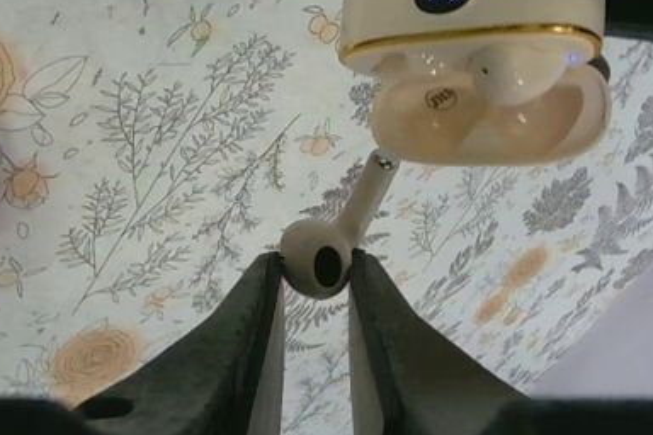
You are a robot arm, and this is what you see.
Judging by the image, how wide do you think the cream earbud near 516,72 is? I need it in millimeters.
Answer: 11 millimetres.
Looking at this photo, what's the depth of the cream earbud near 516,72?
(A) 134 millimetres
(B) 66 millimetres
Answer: A
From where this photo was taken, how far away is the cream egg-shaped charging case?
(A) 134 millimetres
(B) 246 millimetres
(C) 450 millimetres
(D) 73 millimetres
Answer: A
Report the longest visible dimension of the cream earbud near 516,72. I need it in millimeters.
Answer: 17 millimetres.
